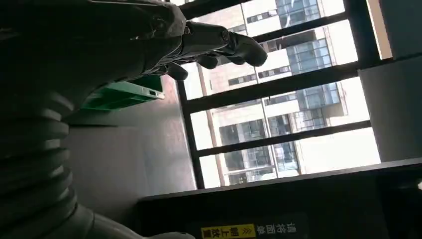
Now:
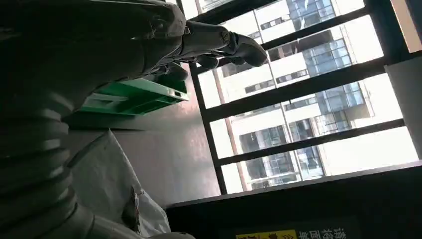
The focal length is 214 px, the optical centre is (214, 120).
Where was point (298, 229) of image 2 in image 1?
[256, 223]
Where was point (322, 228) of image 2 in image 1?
[276, 223]
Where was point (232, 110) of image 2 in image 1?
[213, 103]
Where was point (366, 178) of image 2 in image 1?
[317, 181]
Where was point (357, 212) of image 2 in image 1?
[307, 210]
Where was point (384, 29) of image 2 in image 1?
[362, 34]
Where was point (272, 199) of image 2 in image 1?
[236, 196]
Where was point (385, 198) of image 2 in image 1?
[332, 198]
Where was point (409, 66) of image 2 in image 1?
[380, 71]
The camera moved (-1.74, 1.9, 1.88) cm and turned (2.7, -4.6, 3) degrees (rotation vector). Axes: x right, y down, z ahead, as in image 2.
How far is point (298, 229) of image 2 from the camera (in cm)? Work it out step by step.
Match in image 1: (256, 223)
Lens distortion: small
With the camera's turn undone = (256, 223) rotated by (-2.7, 4.6, -3) degrees = (281, 235)
Shift in x = 281 - 298 = -17 px
Pixels from centre = 281 - 214 = 67 px
Depth = (focal length * move right - pixels from centre * move ahead) / shift = (214 * (-1.74) - 67 * 1.88) / (-17) = (-372.36 - 125.96) / (-17) = -498.32 / (-17) = 29.3 cm
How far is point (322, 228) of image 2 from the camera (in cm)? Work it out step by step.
Match in image 1: (276, 223)
Lens distortion: small
With the camera's turn undone = (276, 223) rotated by (-2.7, 4.6, -3) degrees = (303, 235)
Shift in x = 303 - 322 = -19 px
Pixels from centre = 303 - 214 = 89 px
Depth = (focal length * move right - pixels from centre * move ahead) / shift = (214 * (-1.74) - 89 * 1.88) / (-19) = (-372.36 - 167.32) / (-19) = -539.68 / (-19) = 28.4 cm
